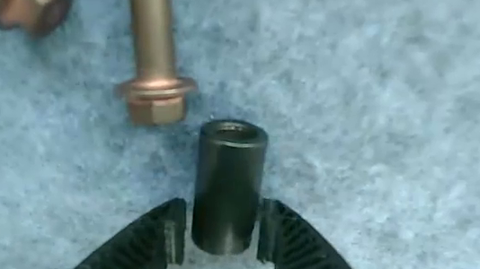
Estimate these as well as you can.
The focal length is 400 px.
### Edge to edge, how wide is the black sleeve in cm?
About 1.7 centimetres, judging by the image.

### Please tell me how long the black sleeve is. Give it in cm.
Around 3.7 centimetres long.

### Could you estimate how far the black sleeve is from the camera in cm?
It's about 10.2 centimetres away.

